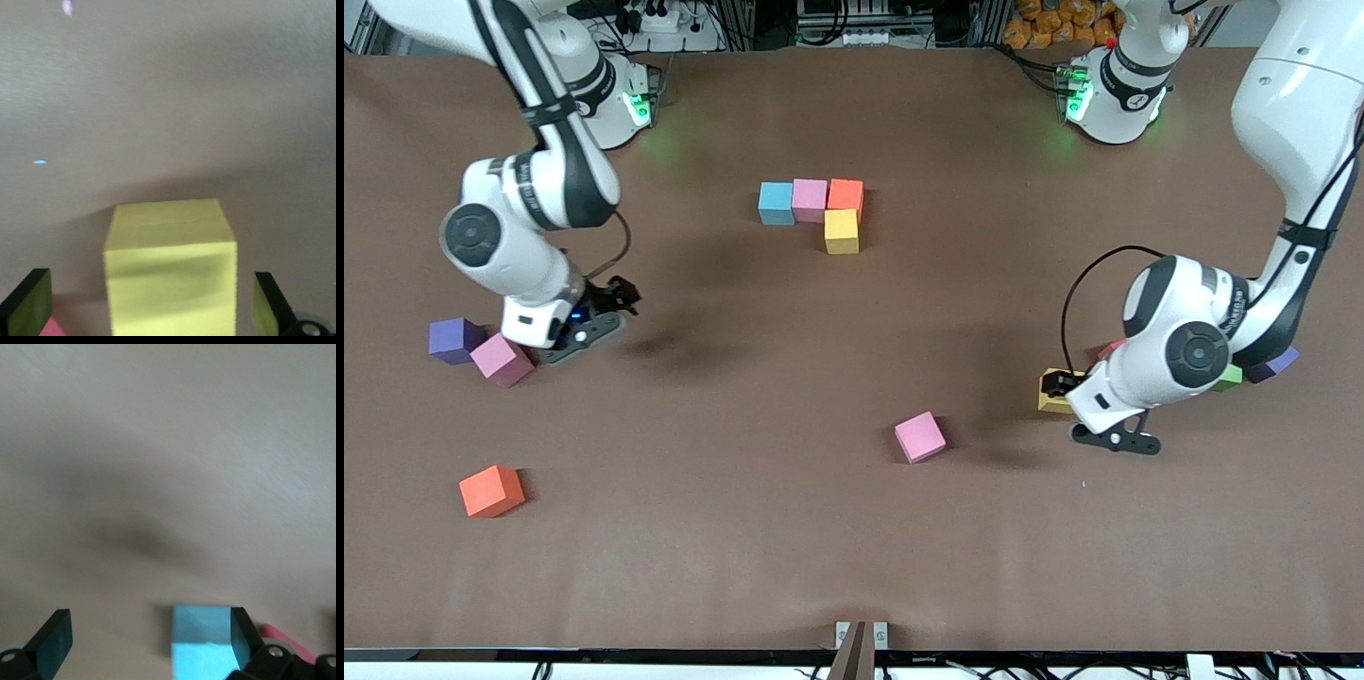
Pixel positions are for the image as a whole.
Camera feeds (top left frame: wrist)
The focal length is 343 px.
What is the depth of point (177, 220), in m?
0.19
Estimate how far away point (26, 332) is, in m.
0.13
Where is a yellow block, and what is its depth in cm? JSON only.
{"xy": [169, 273], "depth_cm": 16.7}
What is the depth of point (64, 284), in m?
0.23
